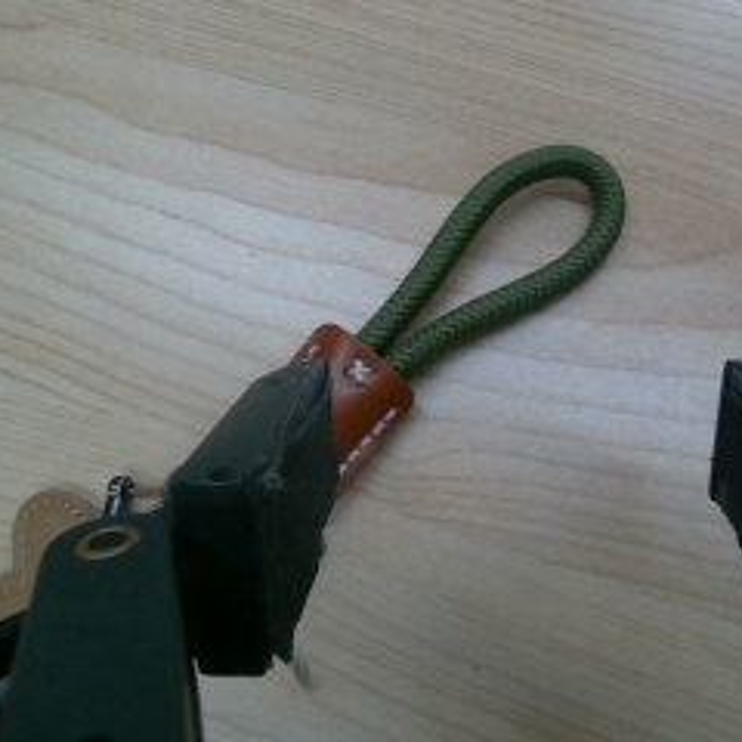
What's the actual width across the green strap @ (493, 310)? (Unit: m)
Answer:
0.026 m
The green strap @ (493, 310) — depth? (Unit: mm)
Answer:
141 mm
